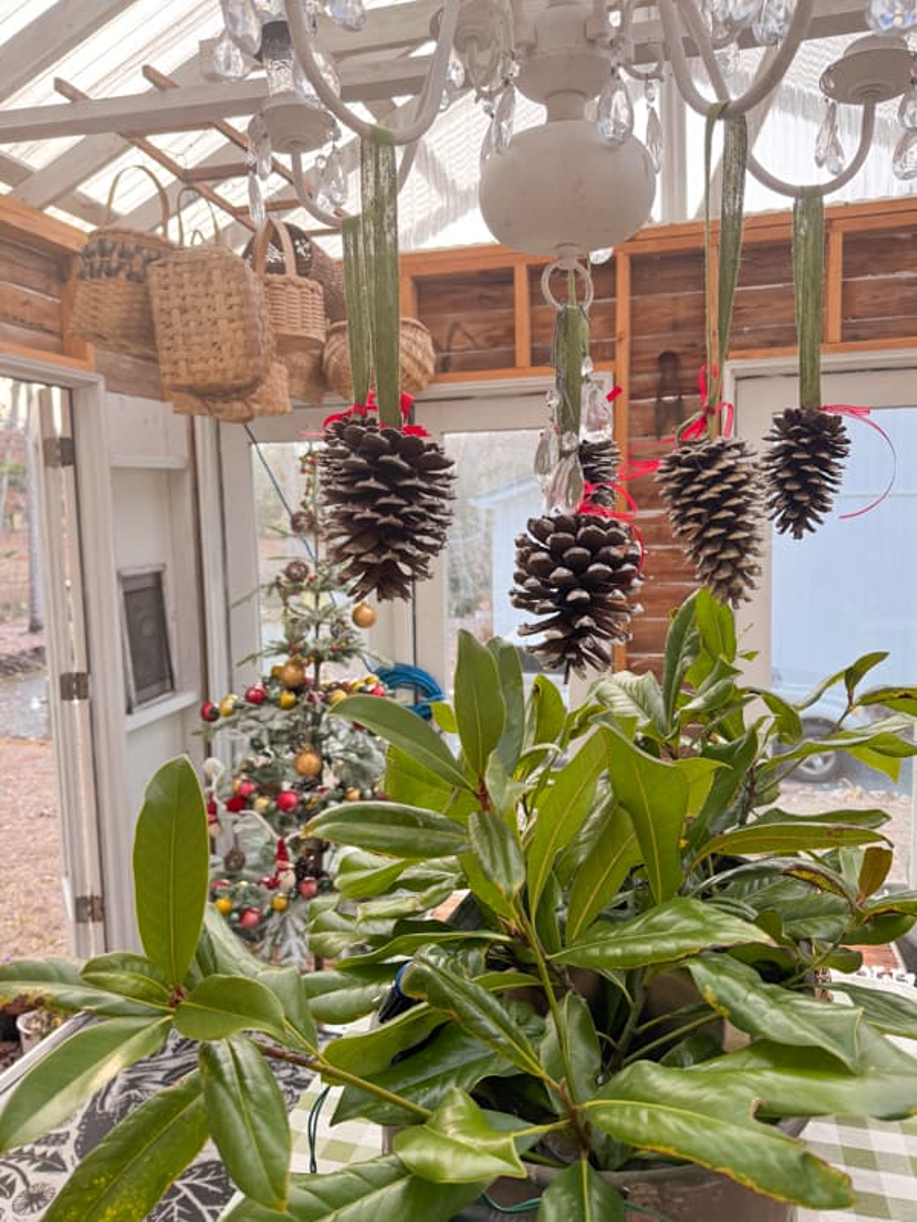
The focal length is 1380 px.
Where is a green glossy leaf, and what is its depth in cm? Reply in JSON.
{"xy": [714, 1132], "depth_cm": 69.9}
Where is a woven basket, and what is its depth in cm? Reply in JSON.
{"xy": [118, 281], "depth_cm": 272.2}
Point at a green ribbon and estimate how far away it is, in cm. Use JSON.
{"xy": [728, 240], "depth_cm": 109.4}
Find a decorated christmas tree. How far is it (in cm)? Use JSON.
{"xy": [292, 750], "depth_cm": 315.9}
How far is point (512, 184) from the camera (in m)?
1.087
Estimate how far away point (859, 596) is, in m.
3.550
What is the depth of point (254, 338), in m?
2.649
